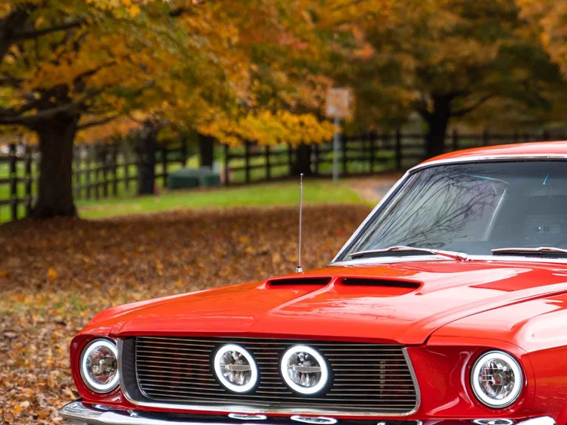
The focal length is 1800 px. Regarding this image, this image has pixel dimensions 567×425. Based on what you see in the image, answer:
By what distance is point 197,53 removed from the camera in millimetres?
22603

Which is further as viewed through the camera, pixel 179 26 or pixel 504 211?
pixel 179 26

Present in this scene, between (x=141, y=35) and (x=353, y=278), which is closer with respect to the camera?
(x=353, y=278)

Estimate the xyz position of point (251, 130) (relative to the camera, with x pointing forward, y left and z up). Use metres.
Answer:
(32.18, 0.56, 1.46)

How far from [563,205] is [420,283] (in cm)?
105

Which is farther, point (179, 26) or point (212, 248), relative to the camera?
point (212, 248)

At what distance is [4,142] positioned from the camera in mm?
59460

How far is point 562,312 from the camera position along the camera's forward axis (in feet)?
20.6

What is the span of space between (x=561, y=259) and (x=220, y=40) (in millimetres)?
16769

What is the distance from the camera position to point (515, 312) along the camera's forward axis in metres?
6.24

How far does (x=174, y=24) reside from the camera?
2228 centimetres

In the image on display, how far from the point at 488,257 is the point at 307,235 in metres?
22.5

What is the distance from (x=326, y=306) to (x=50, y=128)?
2898 cm

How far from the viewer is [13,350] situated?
14.0 m

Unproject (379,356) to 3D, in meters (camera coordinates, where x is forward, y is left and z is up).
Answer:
(6.17, -0.33, -0.50)

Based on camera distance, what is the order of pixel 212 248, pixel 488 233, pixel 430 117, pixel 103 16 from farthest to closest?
pixel 430 117 → pixel 212 248 → pixel 103 16 → pixel 488 233

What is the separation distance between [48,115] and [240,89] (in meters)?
5.64

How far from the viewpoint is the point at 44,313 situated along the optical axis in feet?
55.3

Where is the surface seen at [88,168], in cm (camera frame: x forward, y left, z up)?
(5507, 586, 132)

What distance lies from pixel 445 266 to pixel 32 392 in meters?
5.50

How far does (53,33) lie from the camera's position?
28.6 m

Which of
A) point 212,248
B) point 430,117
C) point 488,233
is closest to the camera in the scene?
point 488,233

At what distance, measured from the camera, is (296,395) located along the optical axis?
628 cm
